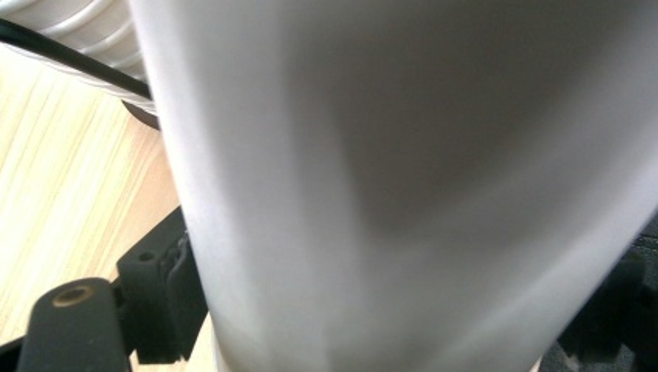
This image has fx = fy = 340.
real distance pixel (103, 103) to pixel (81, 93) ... 19mm
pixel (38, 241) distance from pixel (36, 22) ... 183mm
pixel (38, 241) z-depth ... 228mm
